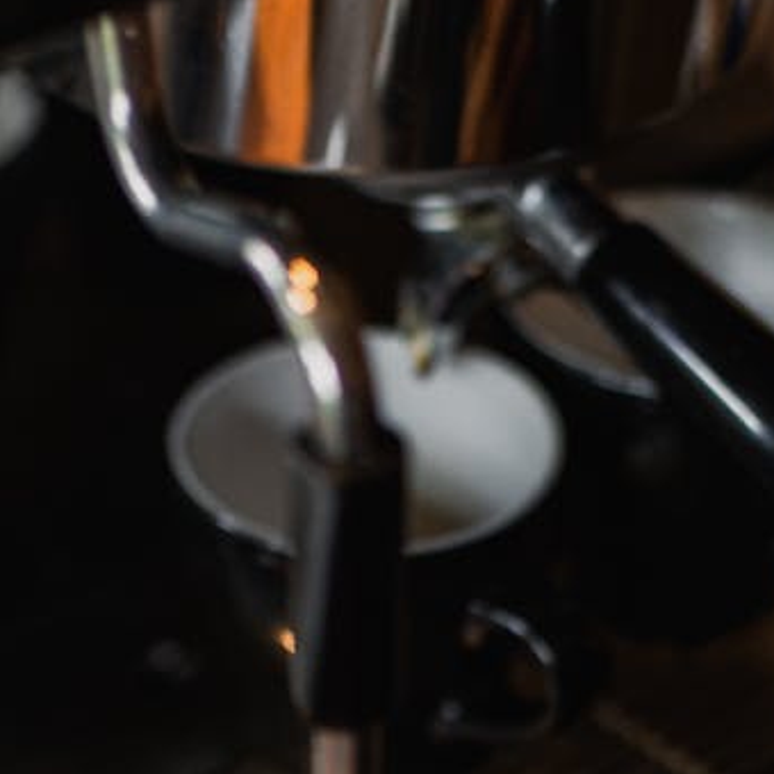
Tell me the distance from the viewpoint to the portafilter. Answer in m. 0.855 meters
Pick the farther one: the point at [135, 595] or the steam wand. The point at [135, 595]
Guess how far the espresso cup @ [449, 522] is from the lens. Answer in m. 0.990 meters
Tell me the distance between the camera and the white ceramic cup @ [431, 413]. Answer in m. 1.000 meters
distance from camera to the point at [46, 734]? Answer in m. 0.984 meters
